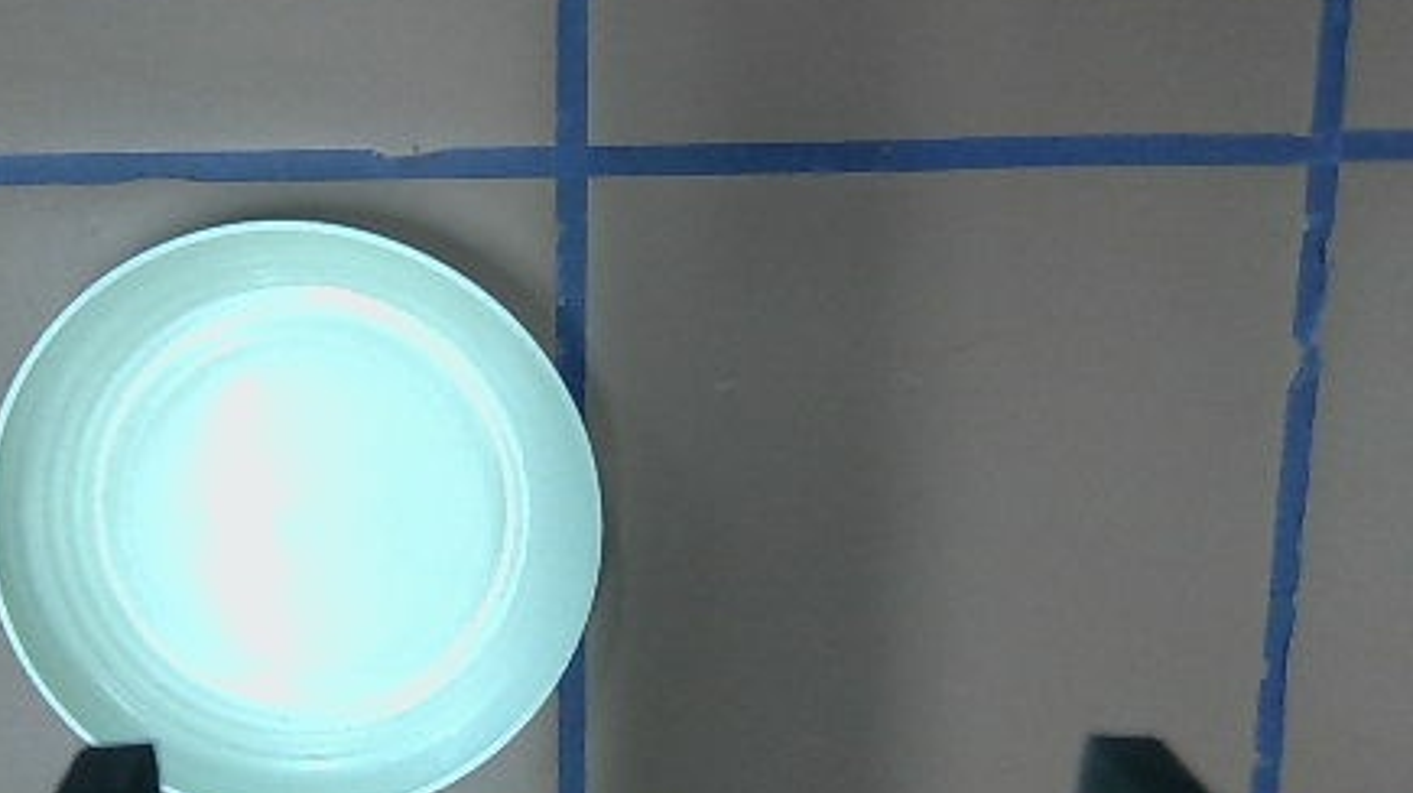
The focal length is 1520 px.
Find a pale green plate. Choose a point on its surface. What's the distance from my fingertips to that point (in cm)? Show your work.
Where the fingertips would meet: at (615, 782), depth ≈ 15.9 cm
Pale green plate: at (293, 518), depth ≈ 49.7 cm
Forward = object depth - fingertip depth = 49.7 - 15.9 = 33.8 cm
Right of the fingertips ≈ -8.1 cm
Down from the fingertips ≈ -0.4 cm
Straight-line distance = √(forward² + right² + down²) = √(33.8² + (-8.1)² + (-0.4)²) = 34.8 cm
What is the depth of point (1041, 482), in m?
0.500
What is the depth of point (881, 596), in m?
0.508
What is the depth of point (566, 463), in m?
0.481
